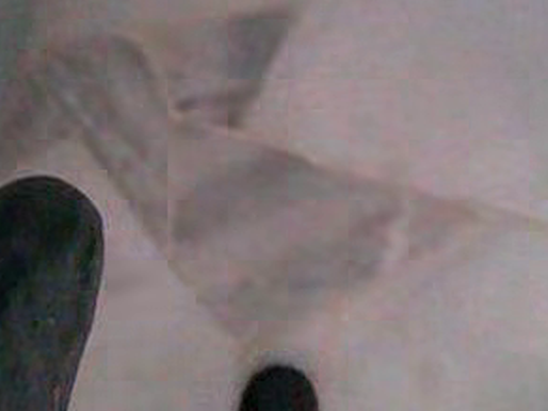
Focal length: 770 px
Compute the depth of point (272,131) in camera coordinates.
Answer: Roughly 655 millimetres.
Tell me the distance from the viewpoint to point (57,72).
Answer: Roughly 648 millimetres.
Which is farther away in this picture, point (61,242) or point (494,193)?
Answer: Point (494,193).
